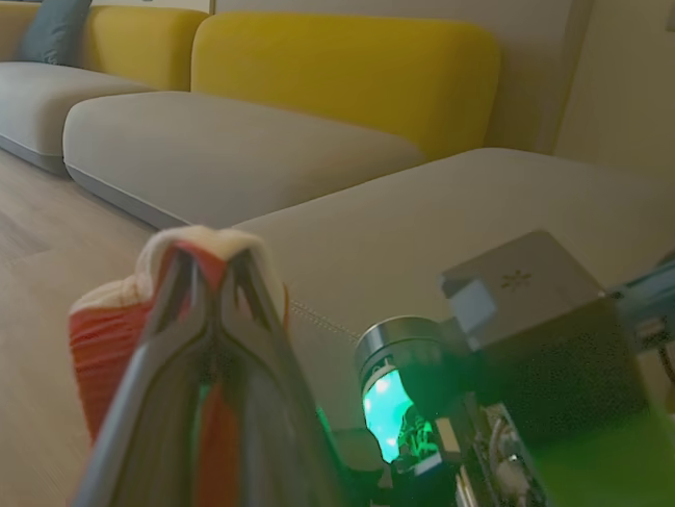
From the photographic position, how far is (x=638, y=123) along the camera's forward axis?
183.6 centimetres

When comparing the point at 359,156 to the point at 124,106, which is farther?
the point at 124,106

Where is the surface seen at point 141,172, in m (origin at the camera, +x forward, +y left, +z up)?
(1.407, 0.572, 0.235)

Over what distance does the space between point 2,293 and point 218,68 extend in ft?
3.986

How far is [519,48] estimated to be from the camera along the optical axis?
1.738 metres

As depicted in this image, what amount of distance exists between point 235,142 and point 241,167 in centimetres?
9.7

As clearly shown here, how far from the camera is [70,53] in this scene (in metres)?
2.259

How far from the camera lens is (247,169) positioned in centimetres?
117.7

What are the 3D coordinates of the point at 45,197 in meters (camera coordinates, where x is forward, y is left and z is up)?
(1.629, 1.028, 0.189)

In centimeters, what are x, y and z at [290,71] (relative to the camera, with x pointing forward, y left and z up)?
(176.4, 16.4, 64.9)

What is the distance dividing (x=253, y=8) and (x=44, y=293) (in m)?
1.622

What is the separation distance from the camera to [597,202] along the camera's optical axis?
1047mm

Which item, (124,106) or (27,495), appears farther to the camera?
(124,106)

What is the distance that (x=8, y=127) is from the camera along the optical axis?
184.0 cm

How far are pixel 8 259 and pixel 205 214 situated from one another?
553 mm

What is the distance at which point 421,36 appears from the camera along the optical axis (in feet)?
5.251

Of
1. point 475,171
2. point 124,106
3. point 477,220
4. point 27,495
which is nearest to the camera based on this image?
point 27,495

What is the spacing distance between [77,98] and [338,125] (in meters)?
1.011

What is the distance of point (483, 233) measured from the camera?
82.8 cm

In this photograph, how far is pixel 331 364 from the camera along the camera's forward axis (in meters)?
0.594

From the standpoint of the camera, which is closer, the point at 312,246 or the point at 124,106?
the point at 312,246

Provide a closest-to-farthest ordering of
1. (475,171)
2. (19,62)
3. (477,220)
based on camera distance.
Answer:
1. (477,220)
2. (475,171)
3. (19,62)

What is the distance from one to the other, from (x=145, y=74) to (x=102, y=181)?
800 mm
